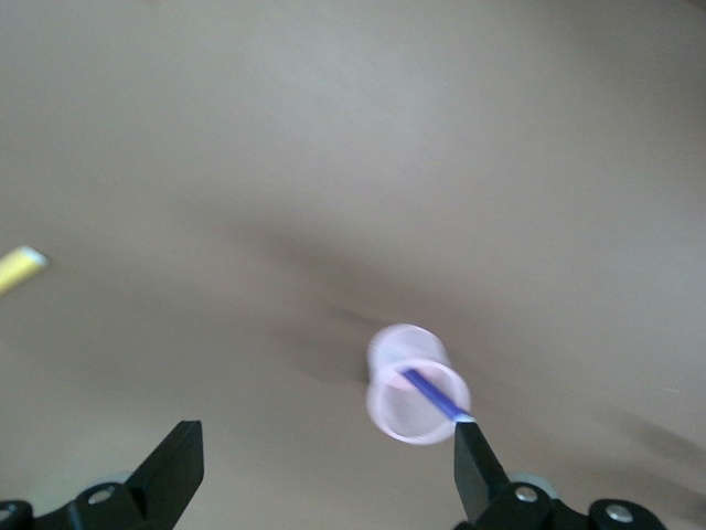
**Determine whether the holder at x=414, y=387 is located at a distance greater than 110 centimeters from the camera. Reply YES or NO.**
NO

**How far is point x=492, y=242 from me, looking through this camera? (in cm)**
Looks like 47.0 centimeters.

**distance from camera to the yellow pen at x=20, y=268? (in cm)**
Somewhere near 45.8 centimeters.

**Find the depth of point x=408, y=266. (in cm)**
47.5 centimeters.

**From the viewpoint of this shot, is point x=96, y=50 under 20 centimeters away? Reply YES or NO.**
NO

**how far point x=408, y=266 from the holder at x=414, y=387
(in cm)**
About 13.2 centimeters apart.

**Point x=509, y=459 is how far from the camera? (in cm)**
I'd estimate 53.6 centimeters.

